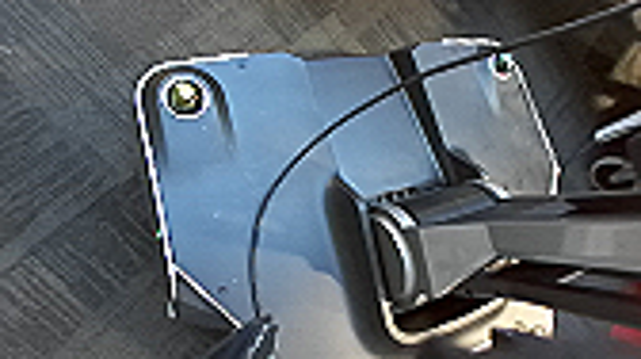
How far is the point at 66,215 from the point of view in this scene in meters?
0.62

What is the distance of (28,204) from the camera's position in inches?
23.72

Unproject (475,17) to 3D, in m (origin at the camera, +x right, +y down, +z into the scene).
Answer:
(0.480, -0.519, 1.027)

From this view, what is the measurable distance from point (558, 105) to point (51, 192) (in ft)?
4.83

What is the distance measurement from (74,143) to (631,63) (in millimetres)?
1802

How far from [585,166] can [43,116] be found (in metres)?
1.56

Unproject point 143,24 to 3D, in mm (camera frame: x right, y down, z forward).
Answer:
(-353, -335, 695)

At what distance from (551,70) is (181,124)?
128.8 cm

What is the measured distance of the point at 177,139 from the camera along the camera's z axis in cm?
41.5

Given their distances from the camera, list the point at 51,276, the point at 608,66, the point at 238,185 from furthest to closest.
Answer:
the point at 608,66
the point at 51,276
the point at 238,185

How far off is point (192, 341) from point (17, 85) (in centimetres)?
57.5

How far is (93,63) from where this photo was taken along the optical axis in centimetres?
65.8

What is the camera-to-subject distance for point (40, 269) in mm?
600

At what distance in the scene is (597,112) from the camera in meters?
1.25

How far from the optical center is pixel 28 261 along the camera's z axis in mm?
595

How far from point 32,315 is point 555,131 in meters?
1.49

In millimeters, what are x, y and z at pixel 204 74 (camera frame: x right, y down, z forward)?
(-143, -146, 436)

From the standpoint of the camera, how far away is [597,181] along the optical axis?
118.7cm

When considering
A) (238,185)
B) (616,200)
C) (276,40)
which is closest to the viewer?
(616,200)

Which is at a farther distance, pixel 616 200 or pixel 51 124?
pixel 51 124

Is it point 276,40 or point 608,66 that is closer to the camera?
point 276,40

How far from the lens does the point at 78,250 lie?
24.52 inches

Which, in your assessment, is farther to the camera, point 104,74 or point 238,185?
point 104,74
